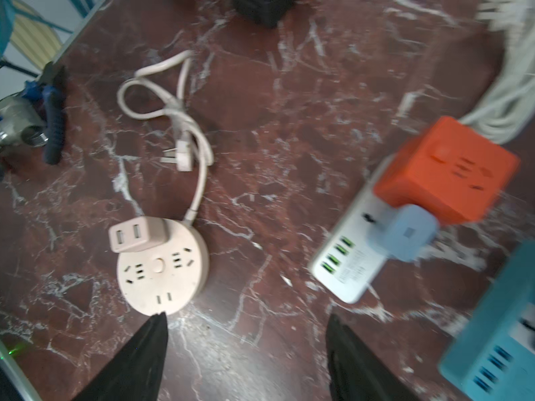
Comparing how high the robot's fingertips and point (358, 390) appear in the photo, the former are higher.
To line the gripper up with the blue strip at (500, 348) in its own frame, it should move 0.226 metres right and 0.112 metres down.
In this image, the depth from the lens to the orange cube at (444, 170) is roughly 0.171 metres.
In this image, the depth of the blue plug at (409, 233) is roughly 0.183 metres.
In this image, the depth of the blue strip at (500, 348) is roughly 0.199 metres.
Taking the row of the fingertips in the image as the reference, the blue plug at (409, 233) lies above it.
